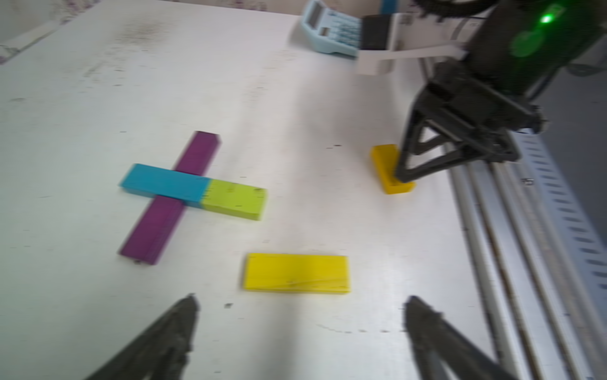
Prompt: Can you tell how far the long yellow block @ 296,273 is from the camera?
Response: The distance from the camera to the long yellow block @ 296,273 is 18.7 centimetres.

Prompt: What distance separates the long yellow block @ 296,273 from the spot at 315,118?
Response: Measured in 3D, the distance from the long yellow block @ 296,273 to the spot at 315,118 is 20.3 centimetres.

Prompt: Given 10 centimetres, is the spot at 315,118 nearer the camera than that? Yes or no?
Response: No

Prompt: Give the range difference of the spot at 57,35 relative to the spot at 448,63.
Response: The front-to-back separation from the spot at 448,63 back to the spot at 57,35 is 24.3 centimetres.

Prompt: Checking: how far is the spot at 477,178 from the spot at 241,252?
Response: Measured in 3D, the distance from the spot at 477,178 to the spot at 241,252 is 29.0 centimetres.

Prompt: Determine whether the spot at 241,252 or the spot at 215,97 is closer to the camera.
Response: Of the spot at 215,97 and the spot at 241,252, the one nearer the lens is the spot at 241,252.

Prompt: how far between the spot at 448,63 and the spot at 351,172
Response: The vector from the spot at 448,63 to the spot at 351,172 has a length of 13.1 centimetres.

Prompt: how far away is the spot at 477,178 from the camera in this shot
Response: The z-distance from the camera to the spot at 477,178 is 26.2 centimetres.

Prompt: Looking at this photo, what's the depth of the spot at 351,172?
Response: The scene depth at the spot at 351,172 is 25.9 centimetres.

